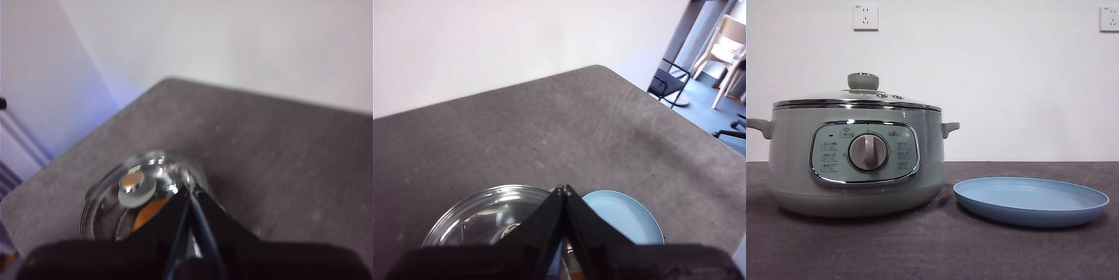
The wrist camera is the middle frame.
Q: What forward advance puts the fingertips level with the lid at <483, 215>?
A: Around 0.226 m forward.
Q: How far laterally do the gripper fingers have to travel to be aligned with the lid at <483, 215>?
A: Best guess: 0.123 m to the left.
